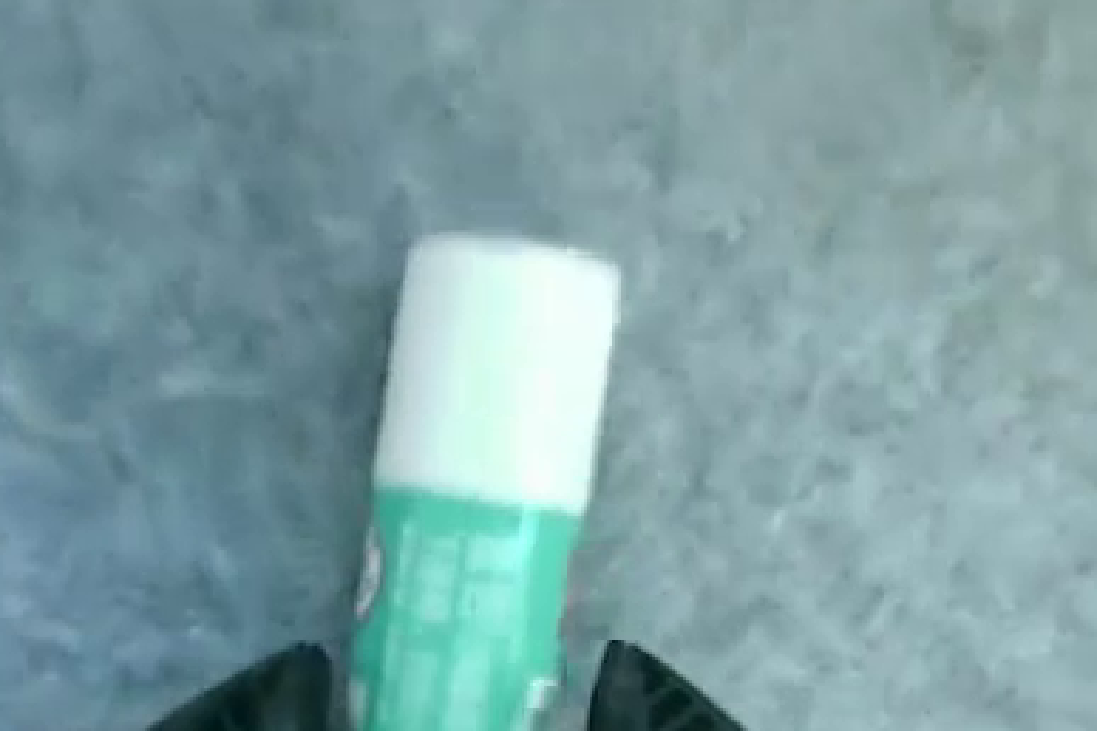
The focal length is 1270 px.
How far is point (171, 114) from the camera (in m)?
0.127
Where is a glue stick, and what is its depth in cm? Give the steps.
Location: (503, 335)
Edge pixels: (353, 669), (555, 699)
Size in the image = sqrt((555 - 353)^2 + (699 - 669)^2) = 204 px
Actual size ≈ 1.9 cm
Depth = focal length * actual size / size in the image = 1270 * 1.9 / 204 = 11.8 cm
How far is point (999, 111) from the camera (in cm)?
13.6
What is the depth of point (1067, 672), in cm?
13.9
